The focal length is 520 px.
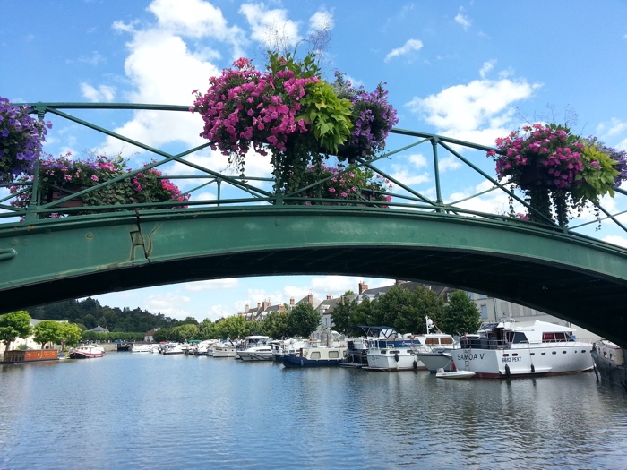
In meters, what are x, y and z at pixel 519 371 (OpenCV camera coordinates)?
(14.91, 9.90, 37.50)

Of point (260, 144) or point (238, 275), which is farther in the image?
point (238, 275)

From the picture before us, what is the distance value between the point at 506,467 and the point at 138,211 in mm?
13984

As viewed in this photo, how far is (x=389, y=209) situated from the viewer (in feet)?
26.8

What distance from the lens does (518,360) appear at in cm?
3769

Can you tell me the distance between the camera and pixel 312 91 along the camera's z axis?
282 inches

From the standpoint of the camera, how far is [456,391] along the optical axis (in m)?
31.4

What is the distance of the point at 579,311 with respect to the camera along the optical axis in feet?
45.0

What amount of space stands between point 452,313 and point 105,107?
172ft

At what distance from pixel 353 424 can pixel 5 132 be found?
19744 mm

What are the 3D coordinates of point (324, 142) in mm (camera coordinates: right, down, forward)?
(157, -1295, 7289)

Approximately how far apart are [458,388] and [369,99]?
28613 mm

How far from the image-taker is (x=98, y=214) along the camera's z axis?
6.59 metres

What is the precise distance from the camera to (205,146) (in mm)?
7422

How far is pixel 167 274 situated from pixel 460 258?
539 centimetres

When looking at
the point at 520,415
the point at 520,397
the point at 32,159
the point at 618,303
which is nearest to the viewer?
the point at 32,159

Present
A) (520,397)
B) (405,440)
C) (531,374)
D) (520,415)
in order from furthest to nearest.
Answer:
1. (531,374)
2. (520,397)
3. (520,415)
4. (405,440)

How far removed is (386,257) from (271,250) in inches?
116

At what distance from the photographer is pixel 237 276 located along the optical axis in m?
10.1

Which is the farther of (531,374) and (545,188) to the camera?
(531,374)

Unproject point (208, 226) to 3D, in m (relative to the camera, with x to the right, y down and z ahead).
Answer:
(-1.44, -0.11, 7.08)

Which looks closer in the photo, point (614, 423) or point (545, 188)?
point (545, 188)

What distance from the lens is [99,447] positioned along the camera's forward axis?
63.8 ft
